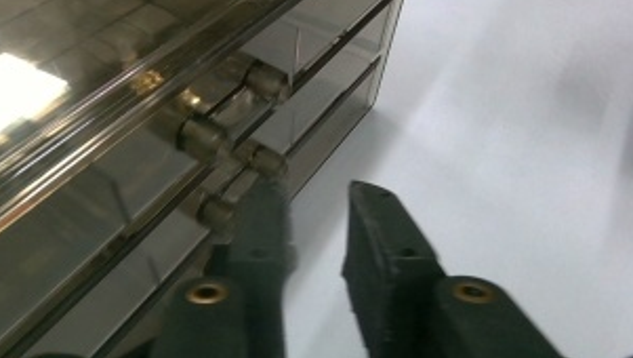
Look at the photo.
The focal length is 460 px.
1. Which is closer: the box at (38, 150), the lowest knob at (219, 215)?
The box is nearer.
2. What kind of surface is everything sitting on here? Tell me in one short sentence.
It is sitting on a plain, pale white surface.
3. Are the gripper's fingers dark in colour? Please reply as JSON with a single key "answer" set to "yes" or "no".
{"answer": "yes"}
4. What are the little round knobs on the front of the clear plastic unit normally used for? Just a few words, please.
Pulling drawers open
